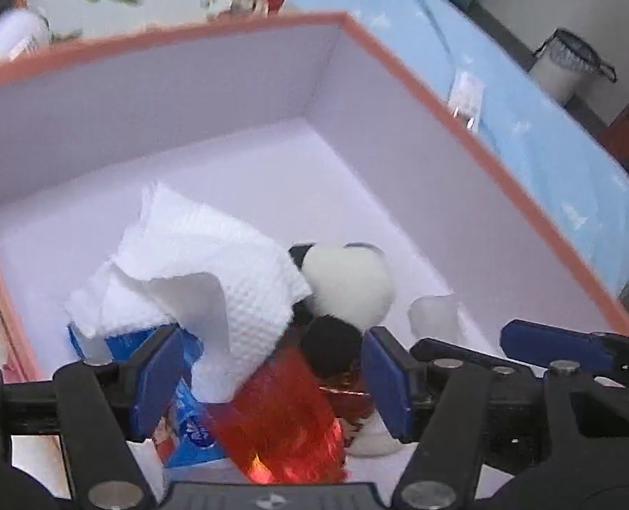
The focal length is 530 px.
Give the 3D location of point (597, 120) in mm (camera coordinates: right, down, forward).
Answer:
(1174, -529, 1916)

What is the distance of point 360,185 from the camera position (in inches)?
17.63

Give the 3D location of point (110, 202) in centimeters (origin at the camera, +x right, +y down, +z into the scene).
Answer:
(-14.4, -3.6, 35.7)

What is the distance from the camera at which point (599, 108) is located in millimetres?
1945

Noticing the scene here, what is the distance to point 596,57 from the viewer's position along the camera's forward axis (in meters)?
1.789

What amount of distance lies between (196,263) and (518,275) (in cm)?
22.9

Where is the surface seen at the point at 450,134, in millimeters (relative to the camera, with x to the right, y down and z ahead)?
(97, -84, 359)

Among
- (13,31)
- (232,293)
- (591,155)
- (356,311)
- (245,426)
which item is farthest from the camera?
(591,155)

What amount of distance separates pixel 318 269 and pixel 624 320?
0.655 ft

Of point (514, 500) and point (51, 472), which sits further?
point (51, 472)

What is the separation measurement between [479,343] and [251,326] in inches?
9.60

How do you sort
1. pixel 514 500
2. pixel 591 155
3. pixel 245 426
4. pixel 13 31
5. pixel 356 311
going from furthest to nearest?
pixel 591 155 → pixel 13 31 → pixel 356 311 → pixel 245 426 → pixel 514 500

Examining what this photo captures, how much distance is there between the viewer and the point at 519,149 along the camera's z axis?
0.586m

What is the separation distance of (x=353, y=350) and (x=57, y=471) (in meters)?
0.178

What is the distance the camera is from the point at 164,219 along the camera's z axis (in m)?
0.303

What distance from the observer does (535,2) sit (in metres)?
1.957

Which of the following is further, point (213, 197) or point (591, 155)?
point (591, 155)

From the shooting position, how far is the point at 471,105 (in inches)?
23.07

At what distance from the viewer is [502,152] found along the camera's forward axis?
568 millimetres

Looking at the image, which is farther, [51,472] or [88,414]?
[51,472]

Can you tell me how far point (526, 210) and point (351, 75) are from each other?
177 millimetres

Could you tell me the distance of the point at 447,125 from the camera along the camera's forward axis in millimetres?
358

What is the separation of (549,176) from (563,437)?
575 mm
